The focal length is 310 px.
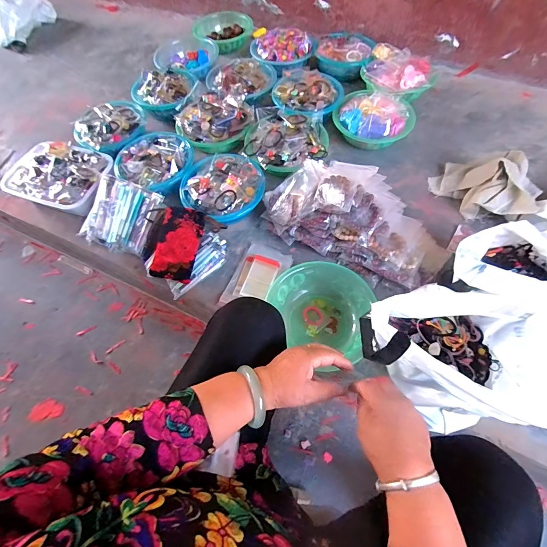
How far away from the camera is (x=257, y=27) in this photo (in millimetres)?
1307

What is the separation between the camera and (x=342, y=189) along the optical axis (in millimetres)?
686

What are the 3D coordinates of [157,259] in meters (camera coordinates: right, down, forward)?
(-0.265, -0.032, 0.701)

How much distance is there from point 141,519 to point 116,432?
0.379 ft

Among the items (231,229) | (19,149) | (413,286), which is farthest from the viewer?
(19,149)

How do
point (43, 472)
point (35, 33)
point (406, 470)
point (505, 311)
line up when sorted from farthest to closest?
point (35, 33)
point (505, 311)
point (406, 470)
point (43, 472)

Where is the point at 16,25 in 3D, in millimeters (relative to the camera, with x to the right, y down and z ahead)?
(-1030, -992, 1230)

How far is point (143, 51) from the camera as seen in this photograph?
1206mm

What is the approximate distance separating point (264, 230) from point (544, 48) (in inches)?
42.83

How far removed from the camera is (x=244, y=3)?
125.3 cm

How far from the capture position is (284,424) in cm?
77.4

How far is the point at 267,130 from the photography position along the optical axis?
34.49 inches

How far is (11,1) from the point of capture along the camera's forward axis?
120.9 centimetres

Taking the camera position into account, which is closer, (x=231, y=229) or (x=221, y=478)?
(x=221, y=478)

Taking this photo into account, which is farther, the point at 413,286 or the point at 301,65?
the point at 301,65

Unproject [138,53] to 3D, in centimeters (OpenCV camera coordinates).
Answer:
(-52.7, -85.9, 120.0)

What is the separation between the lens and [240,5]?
4.133 ft

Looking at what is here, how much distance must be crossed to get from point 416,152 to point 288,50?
0.589m

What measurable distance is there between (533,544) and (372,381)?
0.221m

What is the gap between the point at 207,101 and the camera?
926mm

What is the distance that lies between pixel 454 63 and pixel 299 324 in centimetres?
112.9

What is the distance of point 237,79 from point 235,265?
2.225 feet

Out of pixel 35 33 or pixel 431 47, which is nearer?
pixel 431 47
